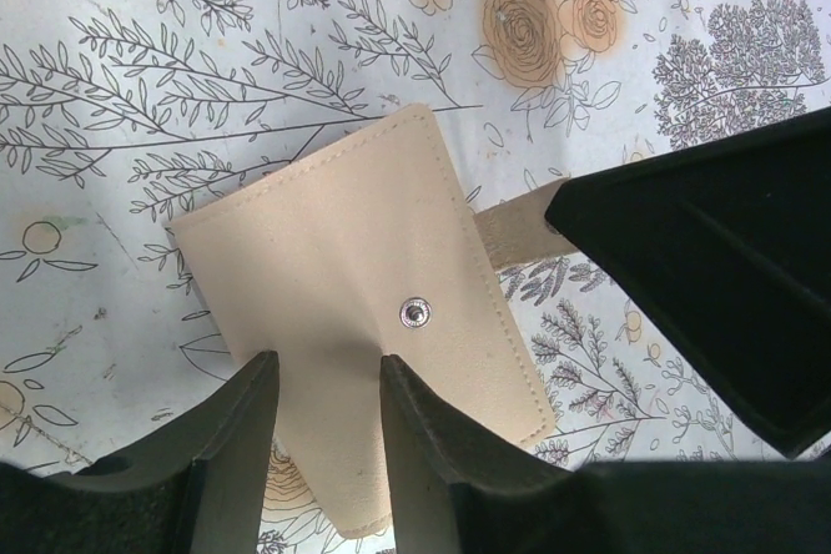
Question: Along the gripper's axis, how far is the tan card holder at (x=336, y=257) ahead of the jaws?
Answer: 0.8in

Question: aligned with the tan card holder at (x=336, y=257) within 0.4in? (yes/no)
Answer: No

